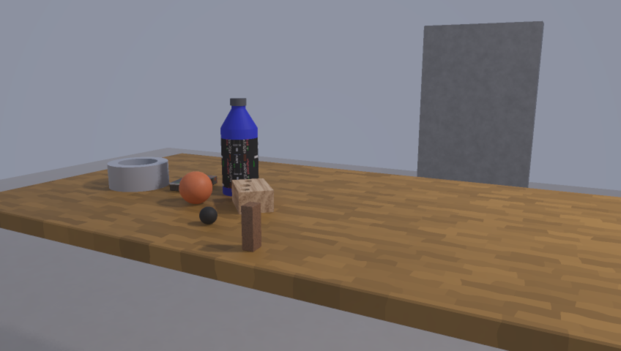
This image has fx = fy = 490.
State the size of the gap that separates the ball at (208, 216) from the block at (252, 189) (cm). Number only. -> 5.0
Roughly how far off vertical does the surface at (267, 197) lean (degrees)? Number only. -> 0
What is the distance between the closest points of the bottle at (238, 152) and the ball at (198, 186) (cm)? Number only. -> 4.2
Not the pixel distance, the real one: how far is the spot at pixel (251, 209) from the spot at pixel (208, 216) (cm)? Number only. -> 13.6
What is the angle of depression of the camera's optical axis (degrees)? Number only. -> 12
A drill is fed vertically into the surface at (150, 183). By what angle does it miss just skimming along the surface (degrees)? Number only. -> 0
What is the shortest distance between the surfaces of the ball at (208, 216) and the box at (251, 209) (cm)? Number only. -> 10.4
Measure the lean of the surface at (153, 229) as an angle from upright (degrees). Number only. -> 90
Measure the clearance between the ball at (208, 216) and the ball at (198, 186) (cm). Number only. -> 8.4
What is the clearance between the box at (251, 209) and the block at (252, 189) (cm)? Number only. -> 14.5
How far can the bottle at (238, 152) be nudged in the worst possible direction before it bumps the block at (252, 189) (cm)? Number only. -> 2.1
